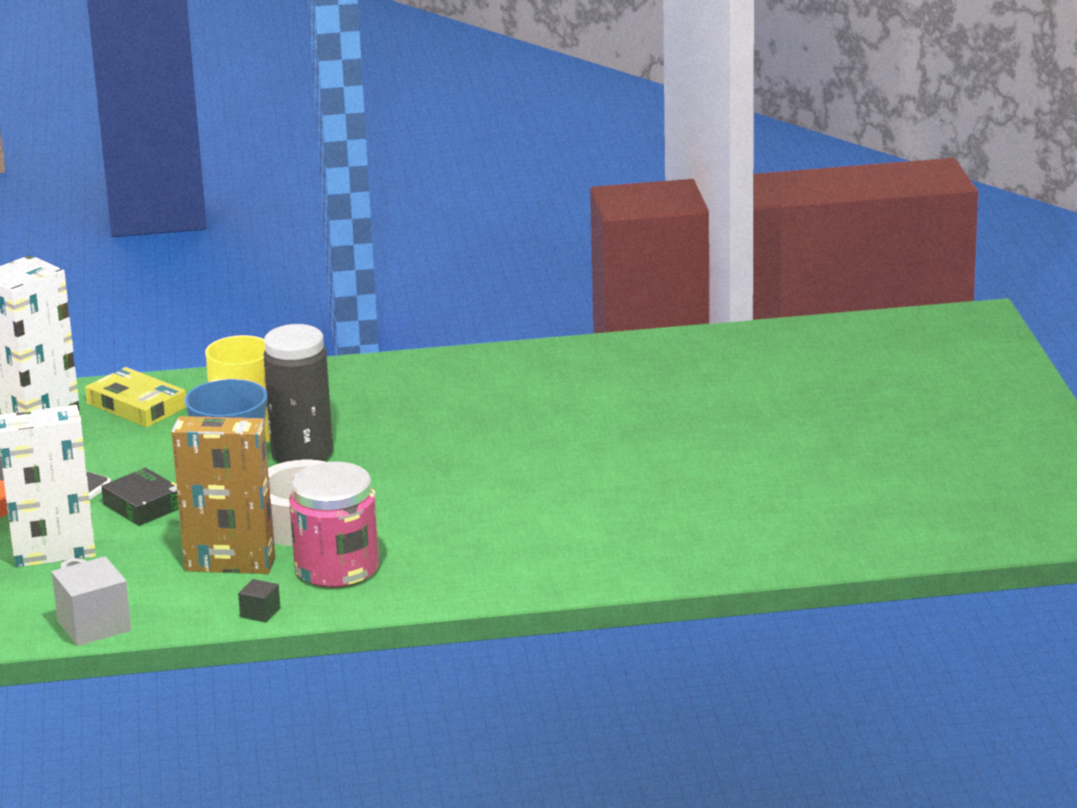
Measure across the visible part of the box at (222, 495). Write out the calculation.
Actual span: about 9.7 cm
Edge pixels: (177, 499), (269, 491)
Span in the image = sqrt((269 - 177)^2 + (499 - 491)^2) = 92 px
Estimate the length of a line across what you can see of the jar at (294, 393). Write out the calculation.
Actual span: about 6.7 cm
Edge pixels: (267, 395), (328, 391)
Span in the image = sqrt((328 - 267)^2 + (395 - 391)^2) = 61 px
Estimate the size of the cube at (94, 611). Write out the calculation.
Actual span: about 8.0 cm
Edge pixels: (81, 563), (102, 639)
Span in the image = sqrt((102 - 81)^2 + (639 - 563)^2) = 79 px
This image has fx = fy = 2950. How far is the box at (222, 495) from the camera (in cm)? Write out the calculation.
Distance from the camera = focal length * actual span / span in the image = 2950 * 9.7 / 92 = 311.0 cm
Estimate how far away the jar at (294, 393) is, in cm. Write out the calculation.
Distance from the camera = focal length * actual span / span in the image = 2950 * 6.7 / 61 = 324.0 cm
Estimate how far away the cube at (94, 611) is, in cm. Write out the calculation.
Distance from the camera = focal length * actual span / span in the image = 2950 * 8.0 / 79 = 298.7 cm
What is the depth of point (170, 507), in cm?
319.1
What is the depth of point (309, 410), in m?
3.24
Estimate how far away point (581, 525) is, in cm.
314.3
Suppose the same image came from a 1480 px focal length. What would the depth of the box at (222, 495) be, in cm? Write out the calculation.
Distance from the camera = focal length * actual span / span in the image = 1480 * 9.7 / 92 = 156.0 cm
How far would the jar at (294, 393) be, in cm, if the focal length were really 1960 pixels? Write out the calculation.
Distance from the camera = focal length * actual span / span in the image = 1960 * 6.7 / 61 = 215.3 cm
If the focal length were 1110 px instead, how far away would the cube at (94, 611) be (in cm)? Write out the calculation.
Distance from the camera = focal length * actual span / span in the image = 1110 * 8.0 / 79 = 112.4 cm
